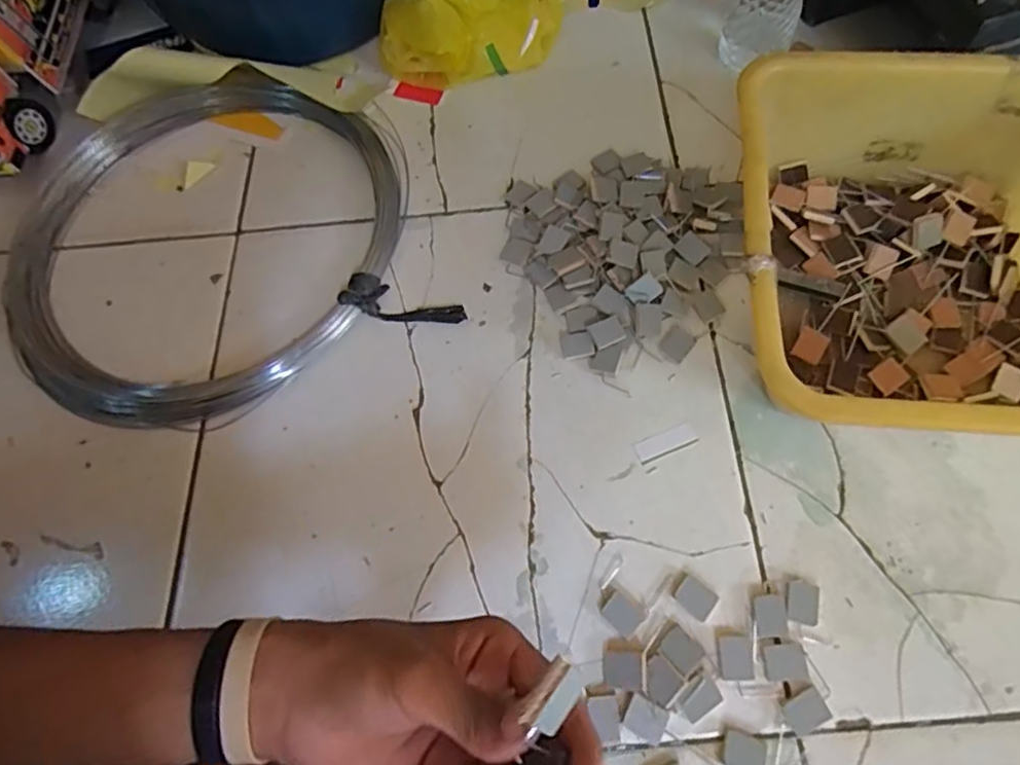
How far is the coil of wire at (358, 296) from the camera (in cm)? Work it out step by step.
Endpoints: (7, 329), (403, 171)
True size ≈ 36.6 cm
Apparent size = √((403 - 7)² + (329 - 171)²) = 426 px
Focal length ≈ 630 px
Distance = focal length · true size / apparent size = 630 · 36.6 / 426 = 54.1 cm
